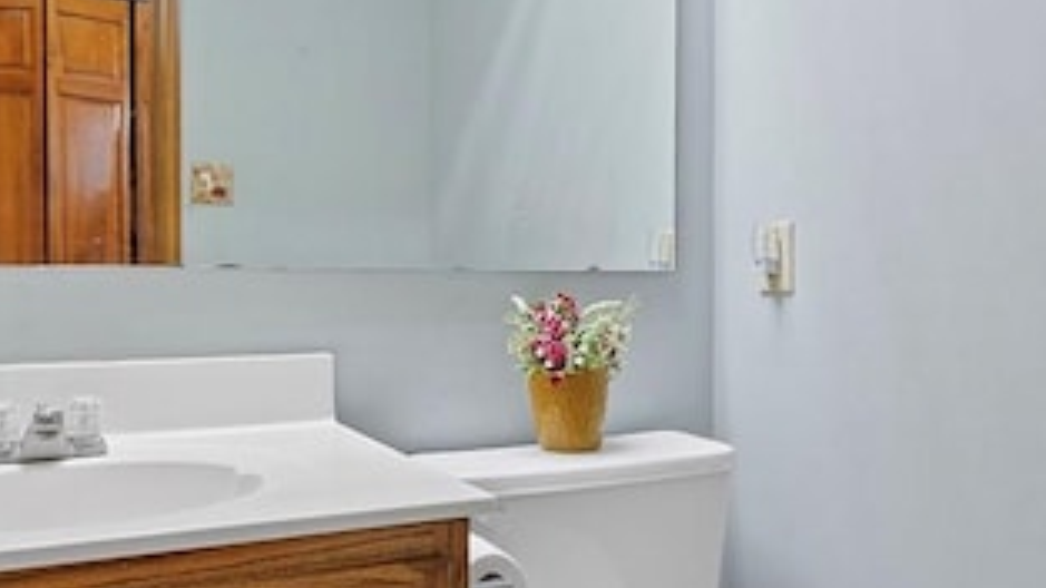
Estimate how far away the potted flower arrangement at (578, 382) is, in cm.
152.2
